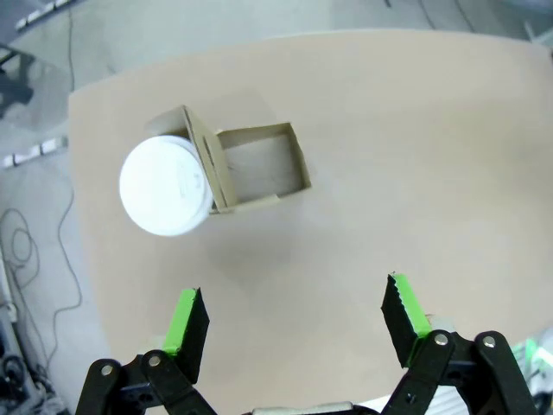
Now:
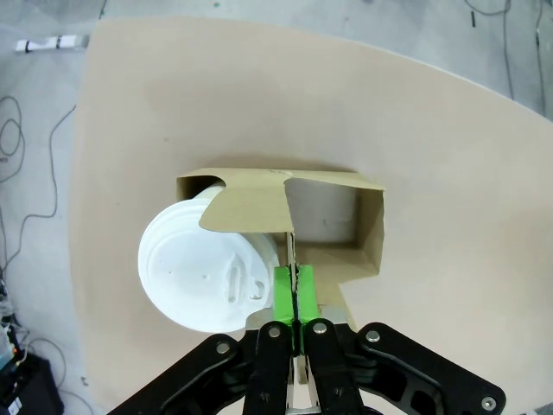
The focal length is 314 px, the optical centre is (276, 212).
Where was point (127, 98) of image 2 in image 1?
[105, 140]
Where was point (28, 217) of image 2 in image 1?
[57, 312]
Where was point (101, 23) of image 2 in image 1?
[73, 95]
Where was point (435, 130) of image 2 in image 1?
[332, 79]
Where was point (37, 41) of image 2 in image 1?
[22, 153]
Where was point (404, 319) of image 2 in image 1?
[378, 238]
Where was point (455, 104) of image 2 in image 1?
[342, 54]
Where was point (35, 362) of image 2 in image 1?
out of view
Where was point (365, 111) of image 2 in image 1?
[272, 86]
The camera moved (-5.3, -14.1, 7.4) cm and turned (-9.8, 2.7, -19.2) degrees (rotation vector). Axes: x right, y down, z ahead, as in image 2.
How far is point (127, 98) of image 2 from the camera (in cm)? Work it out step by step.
In image 1: (105, 140)
Lens distortion: too large to triangulate
Depth ~ 33.0 cm
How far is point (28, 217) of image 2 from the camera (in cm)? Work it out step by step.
In image 1: (57, 312)
Lens distortion: too large to triangulate
Depth ~ 126.9 cm
